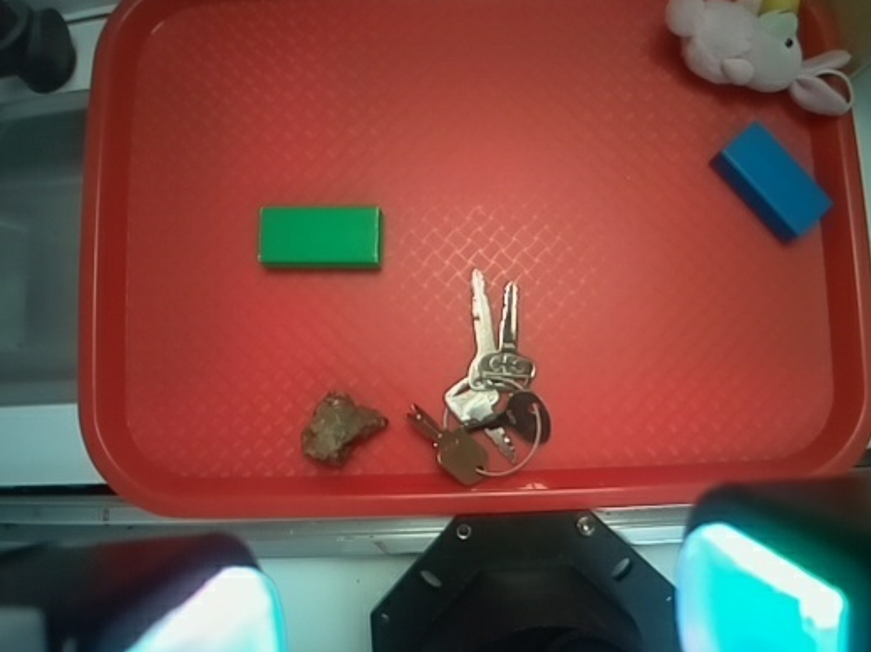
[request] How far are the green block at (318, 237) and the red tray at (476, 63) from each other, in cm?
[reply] ~12.9cm
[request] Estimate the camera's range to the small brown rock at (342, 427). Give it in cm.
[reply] ~25.7cm
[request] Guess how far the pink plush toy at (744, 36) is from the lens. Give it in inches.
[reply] ~10.5in
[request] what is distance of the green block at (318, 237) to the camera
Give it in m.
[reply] ~0.275m
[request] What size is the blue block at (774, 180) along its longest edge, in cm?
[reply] ~6.3cm
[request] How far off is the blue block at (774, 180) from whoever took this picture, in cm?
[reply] ~28.3cm
